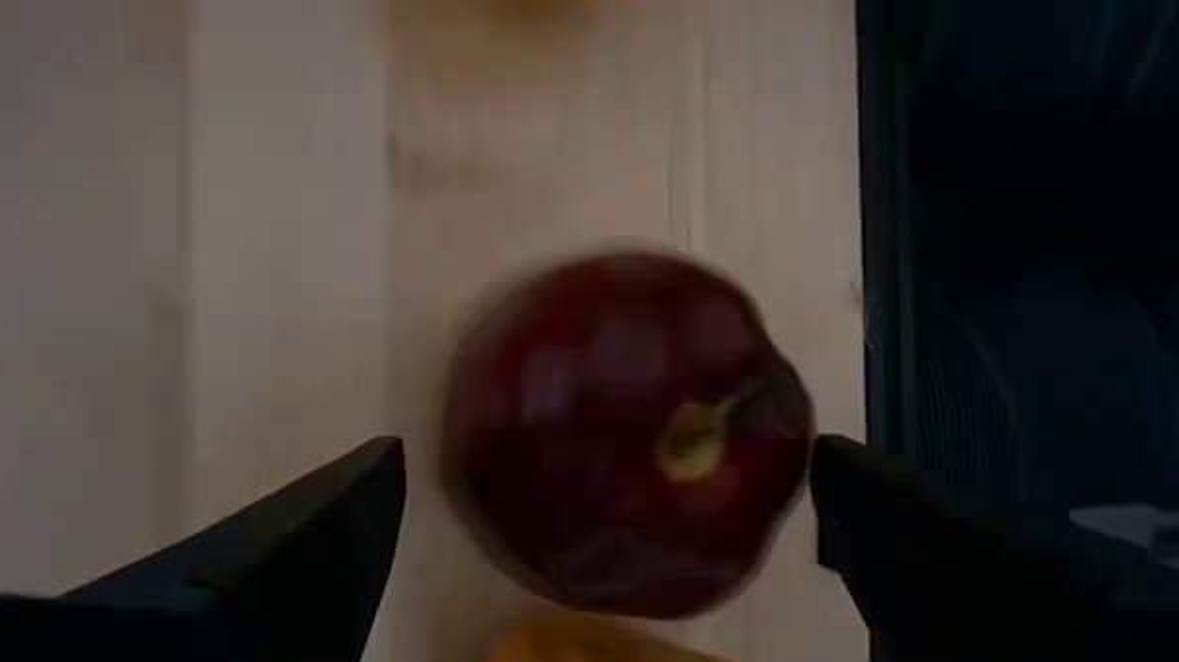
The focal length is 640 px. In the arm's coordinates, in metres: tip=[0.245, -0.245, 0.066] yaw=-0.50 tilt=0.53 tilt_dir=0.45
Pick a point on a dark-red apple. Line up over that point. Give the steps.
Dark-red apple: pixel (623, 425)
Going straight down, the gripper lands at: (615, 469)
Error right in the picture ≈ 0.000 m
Error up in the picture ≈ 0.008 m
Picture right, in the arm's axes = (cos(yaw), sin(yaw)) = (cos(-0.50), sin(-0.50)) = (0.878, -0.479)
Picture up, in the arm's axes = (-sin(yaw), cos(yaw)) = (0.479, 0.878)
Move = error right × picture right + error up × picture up = 0.000 × (0.878, -0.479) + 0.008 × (0.479, 0.878) = (0.004, 0.007) m
Goal = tip + move = (0.245, -0.245) + (0.004, 0.007) = (0.249, -0.238) m
Length of the move = √(0.004² + 0.007²) = 0.008 m
Lined up before moving (within 0.02 m)? 0.008 < 0.02, so yes
